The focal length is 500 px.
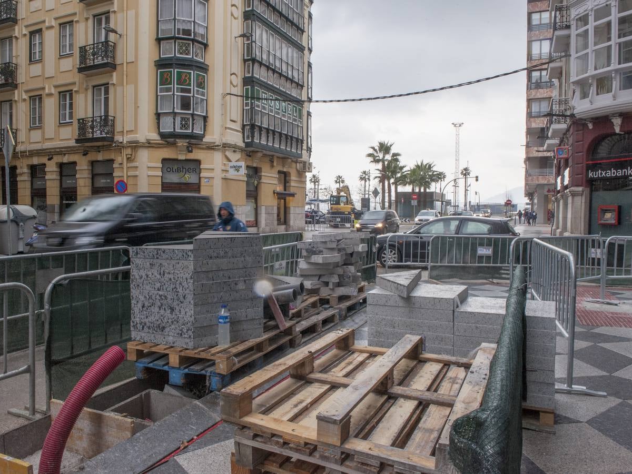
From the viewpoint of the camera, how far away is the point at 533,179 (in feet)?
203

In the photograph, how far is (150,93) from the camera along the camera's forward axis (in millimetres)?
25964

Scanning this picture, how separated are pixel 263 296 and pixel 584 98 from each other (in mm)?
20833

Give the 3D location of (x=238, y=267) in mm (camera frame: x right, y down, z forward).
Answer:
(-786, 313, 5076)

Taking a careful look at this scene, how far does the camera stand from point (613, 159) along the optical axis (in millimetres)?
20837

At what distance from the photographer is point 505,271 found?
500 inches

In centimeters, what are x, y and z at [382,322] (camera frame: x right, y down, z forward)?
(70, 90, 531)

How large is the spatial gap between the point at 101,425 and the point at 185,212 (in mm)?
8614

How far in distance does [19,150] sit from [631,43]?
31.8 metres

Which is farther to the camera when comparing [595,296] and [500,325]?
[595,296]

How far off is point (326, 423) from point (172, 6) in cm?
2783

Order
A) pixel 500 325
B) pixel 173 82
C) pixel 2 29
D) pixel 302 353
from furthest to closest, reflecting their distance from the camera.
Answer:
1. pixel 2 29
2. pixel 173 82
3. pixel 500 325
4. pixel 302 353

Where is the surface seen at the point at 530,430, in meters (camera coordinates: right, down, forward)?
(1.67, 1.51, 3.97)

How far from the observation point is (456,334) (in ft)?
16.5

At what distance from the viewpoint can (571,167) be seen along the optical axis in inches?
895

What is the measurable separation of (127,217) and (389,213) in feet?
58.1

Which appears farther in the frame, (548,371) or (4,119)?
(4,119)

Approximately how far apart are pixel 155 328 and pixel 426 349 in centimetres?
273

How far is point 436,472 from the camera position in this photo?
7.04 ft

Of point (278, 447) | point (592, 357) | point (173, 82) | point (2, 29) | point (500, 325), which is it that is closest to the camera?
point (278, 447)

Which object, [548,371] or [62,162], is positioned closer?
[548,371]

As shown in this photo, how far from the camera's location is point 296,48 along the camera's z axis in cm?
3522

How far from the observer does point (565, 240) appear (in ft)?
34.5
